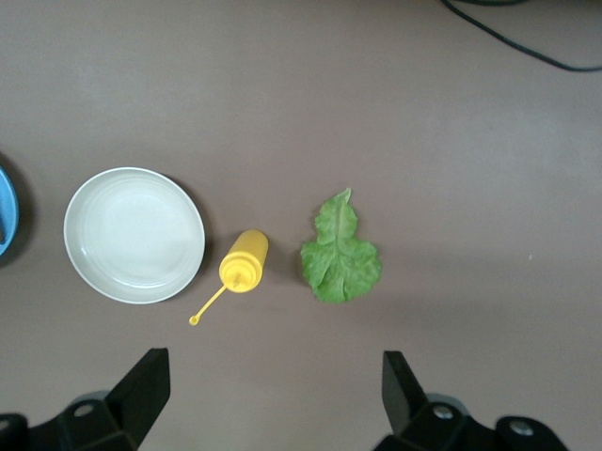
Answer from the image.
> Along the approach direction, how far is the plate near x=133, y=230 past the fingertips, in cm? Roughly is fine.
Close to 38 centimeters.
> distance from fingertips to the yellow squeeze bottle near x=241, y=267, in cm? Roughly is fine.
Roughly 24 centimeters.
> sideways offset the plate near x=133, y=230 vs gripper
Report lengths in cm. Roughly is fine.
Close to 24 centimeters left.
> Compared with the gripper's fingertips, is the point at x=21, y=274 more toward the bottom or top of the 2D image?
The point at x=21, y=274 is nearer the top of the 2D image than the gripper's fingertips.
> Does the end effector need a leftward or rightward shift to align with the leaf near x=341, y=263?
Easy: right.
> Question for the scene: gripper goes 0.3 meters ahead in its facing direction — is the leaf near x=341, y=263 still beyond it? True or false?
true
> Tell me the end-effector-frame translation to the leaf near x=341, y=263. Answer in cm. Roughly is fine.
Move 7 centimeters right, 4 centimeters down and 37 centimeters forward.
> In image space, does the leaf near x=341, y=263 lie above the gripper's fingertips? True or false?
True.
